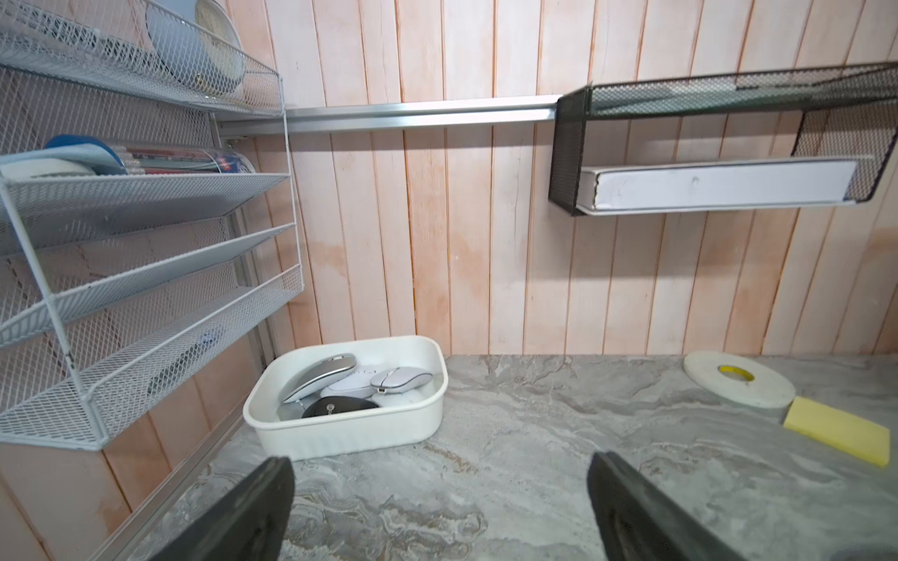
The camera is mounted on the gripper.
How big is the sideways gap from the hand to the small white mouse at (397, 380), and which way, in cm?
Around 6.3 cm to the left.
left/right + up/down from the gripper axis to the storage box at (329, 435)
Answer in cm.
To line the gripper up with the storage box at (329, 435) in its own frame, it should move 12.8 cm to the left and 21.7 cm down.
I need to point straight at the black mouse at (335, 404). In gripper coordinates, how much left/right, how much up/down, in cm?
The gripper should go 13.3 cm to the left and 21.4 cm down.
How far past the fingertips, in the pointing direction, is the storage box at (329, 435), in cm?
I'd say 18.8 cm.
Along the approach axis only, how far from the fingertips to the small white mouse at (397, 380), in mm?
287 mm more.
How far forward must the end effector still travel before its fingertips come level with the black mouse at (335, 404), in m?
About 0.229 m along the axis.
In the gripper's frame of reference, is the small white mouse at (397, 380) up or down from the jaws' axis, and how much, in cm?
You'd move 23.1 cm down.
